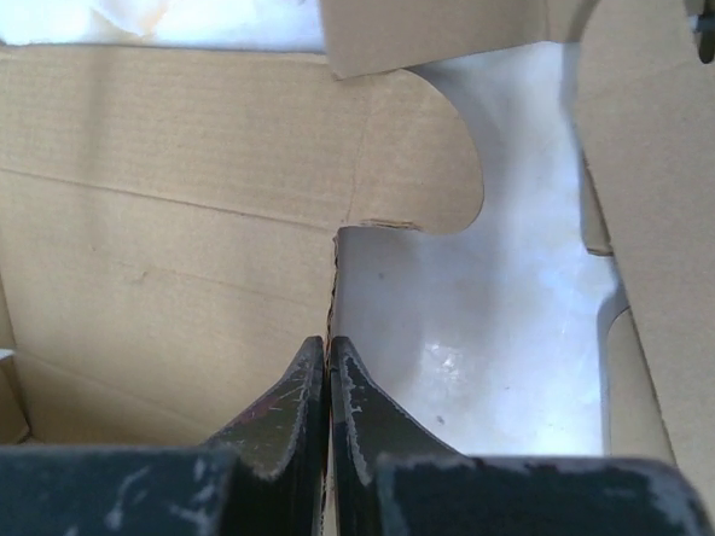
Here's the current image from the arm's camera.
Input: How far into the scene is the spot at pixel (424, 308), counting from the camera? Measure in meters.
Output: 0.174 m
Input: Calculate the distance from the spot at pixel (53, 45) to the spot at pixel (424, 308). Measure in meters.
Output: 0.171 m
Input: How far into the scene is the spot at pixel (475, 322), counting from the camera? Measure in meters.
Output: 0.169 m
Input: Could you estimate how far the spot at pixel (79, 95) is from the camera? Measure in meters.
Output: 0.192 m
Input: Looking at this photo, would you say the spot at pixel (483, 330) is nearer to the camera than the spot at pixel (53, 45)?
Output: Yes
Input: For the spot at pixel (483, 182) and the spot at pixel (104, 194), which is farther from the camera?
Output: The spot at pixel (104, 194)
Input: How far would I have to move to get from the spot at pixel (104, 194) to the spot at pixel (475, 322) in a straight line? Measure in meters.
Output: 0.143 m
